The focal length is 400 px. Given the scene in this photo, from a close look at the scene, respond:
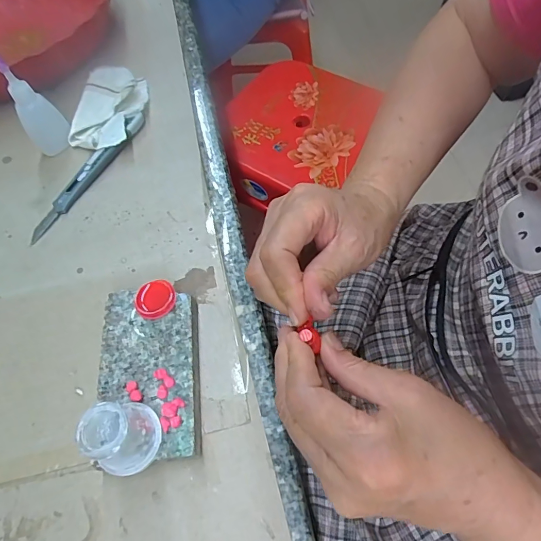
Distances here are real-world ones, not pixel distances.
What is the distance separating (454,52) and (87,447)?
0.377m

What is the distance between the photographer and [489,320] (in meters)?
0.230

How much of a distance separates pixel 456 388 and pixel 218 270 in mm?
201

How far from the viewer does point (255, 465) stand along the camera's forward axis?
239mm

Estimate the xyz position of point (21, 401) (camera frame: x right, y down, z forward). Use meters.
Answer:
(-0.166, 0.087, 0.267)

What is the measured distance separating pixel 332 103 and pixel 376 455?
2.308ft

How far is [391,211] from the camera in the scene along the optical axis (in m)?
0.274

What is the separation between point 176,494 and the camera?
23.6 cm

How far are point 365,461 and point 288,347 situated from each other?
6.9 centimetres

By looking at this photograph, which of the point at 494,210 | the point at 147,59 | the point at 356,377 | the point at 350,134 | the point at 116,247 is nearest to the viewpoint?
the point at 356,377

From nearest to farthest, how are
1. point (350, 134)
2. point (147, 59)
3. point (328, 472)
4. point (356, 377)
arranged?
1. point (328, 472)
2. point (356, 377)
3. point (147, 59)
4. point (350, 134)

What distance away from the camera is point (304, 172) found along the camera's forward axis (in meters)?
0.667

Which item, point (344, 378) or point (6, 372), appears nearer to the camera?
point (344, 378)

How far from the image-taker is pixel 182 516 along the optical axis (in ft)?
0.755

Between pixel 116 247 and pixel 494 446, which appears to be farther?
pixel 116 247

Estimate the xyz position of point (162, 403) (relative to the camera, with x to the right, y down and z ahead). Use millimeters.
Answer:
(-65, 80, 242)

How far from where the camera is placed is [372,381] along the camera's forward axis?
0.658 feet

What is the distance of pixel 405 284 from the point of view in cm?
36.4

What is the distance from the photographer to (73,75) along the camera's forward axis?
16.64 inches

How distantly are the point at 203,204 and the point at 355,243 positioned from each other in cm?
14.7

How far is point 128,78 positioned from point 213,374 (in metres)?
0.326

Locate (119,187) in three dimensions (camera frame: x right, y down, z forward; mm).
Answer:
(-131, -72, 349)
